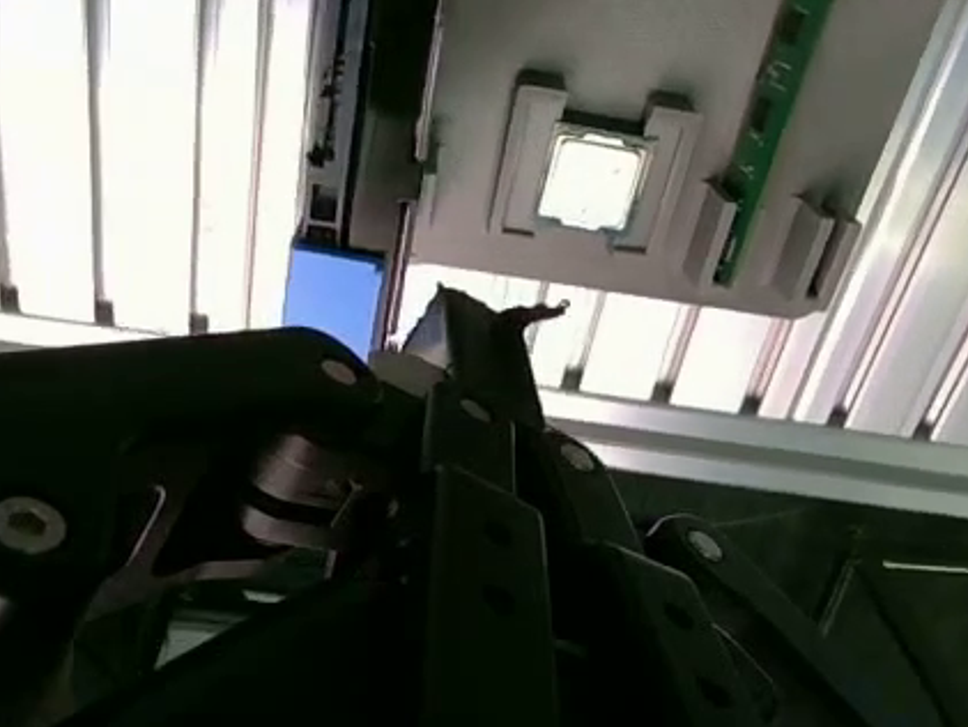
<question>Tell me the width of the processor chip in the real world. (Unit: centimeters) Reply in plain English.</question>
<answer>That'd be about 3.3cm.</answer>
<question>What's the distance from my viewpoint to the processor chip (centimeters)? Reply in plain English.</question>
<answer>It's about 32.4cm away.</answer>
